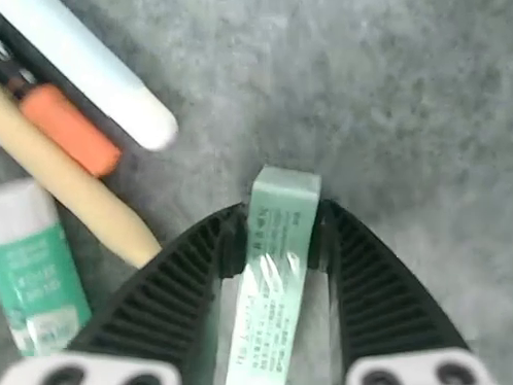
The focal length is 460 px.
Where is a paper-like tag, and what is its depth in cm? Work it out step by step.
Location: (284, 196)
Edges: (242, 276), (303, 287)
Size in pixels = sqrt((303 - 242)**2 + (287 - 276)**2) = 62 px
True size ~ 1.6 cm
Distance from the camera = focal length * true size / size in pixels = 460 * 1.6 / 62 = 11.9 cm
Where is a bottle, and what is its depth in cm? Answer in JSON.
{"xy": [12, 216], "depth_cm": 11.8}
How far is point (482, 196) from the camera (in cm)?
12.2
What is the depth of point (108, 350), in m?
0.079
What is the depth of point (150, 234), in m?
0.126
